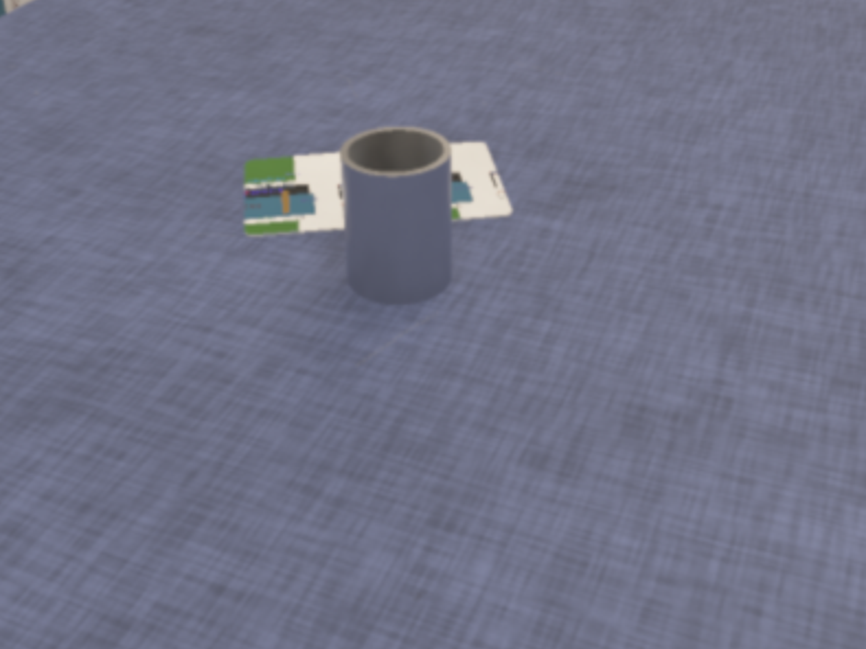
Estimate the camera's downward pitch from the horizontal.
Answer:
35 degrees
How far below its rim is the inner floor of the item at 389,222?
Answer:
1.5 inches
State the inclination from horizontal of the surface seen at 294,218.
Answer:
0 degrees
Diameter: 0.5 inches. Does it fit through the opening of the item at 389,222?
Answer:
Yep
